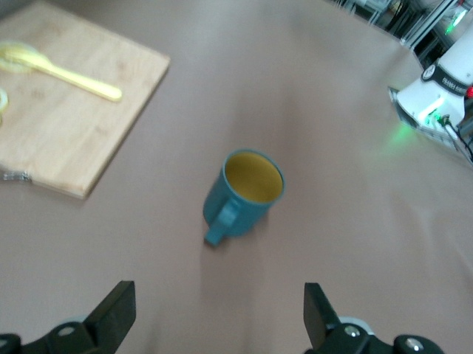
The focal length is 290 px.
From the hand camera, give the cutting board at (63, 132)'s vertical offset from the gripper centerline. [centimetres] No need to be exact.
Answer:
up 11 cm
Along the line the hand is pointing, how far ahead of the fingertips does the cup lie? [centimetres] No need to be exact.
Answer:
22 cm
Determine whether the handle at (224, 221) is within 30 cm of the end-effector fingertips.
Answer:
yes
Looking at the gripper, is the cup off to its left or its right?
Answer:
right
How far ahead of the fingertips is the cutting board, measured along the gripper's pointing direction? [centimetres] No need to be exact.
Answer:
22 cm
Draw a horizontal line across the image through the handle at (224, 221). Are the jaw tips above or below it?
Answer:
below
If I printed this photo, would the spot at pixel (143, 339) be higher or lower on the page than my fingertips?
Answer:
lower
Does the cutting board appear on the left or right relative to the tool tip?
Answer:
left
